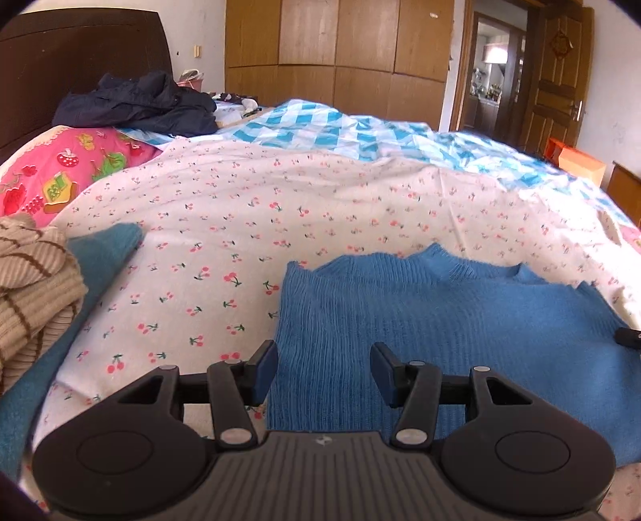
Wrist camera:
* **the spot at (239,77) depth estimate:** 183.4 centimeters
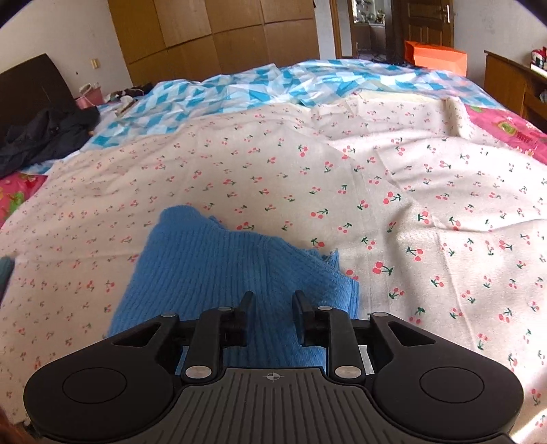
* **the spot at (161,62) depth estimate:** 165.5 centimeters
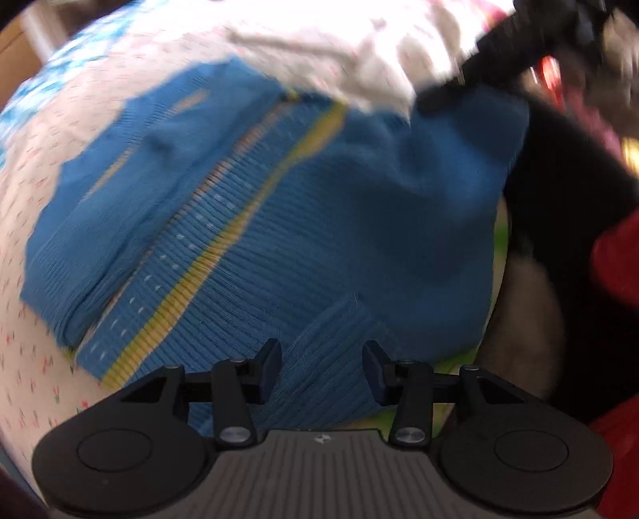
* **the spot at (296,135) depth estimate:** 23.5 centimeters
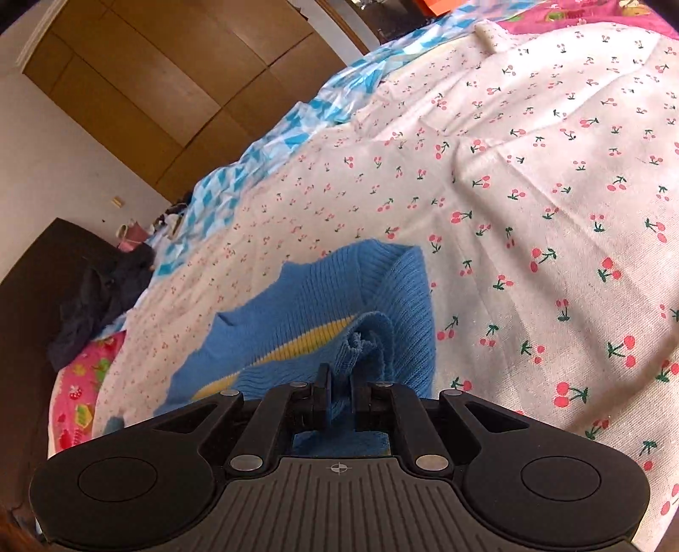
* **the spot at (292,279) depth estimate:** 29.0 centimeters
